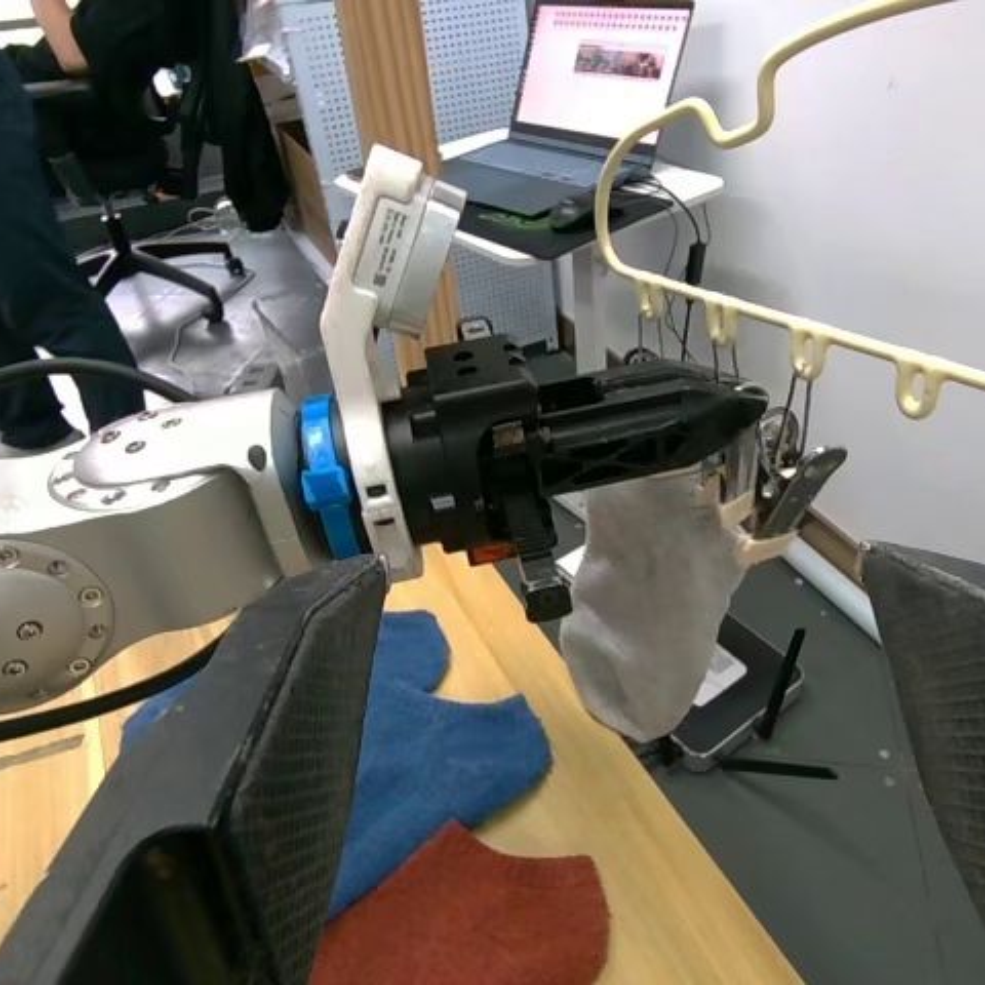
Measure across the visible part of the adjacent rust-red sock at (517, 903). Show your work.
Actual size: about 10.8 cm
Endpoints: (356, 903), (606, 903)
Size in the image = 606 - 356 = 250 px
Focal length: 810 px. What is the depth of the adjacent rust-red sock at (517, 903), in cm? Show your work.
Distance from the camera = focal length * actual size / size in the image = 810 * 10.8 / 250 = 35.0 cm
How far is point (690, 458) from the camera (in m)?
0.237
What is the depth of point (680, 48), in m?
1.177
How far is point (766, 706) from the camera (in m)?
1.127
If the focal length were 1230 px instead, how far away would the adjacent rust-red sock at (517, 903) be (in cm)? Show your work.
Distance from the camera = focal length * actual size / size in the image = 1230 * 10.8 / 250 = 53.1 cm
